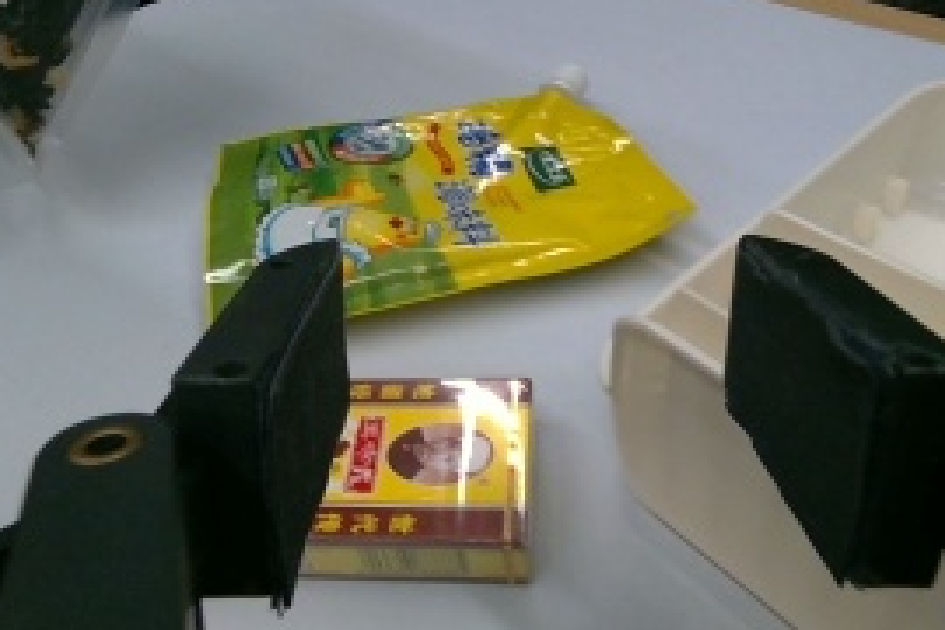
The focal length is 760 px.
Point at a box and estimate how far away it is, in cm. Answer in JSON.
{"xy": [428, 505], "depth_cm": 21.9}
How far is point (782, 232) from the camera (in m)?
0.242
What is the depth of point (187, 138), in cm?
44.1
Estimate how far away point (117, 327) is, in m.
0.326
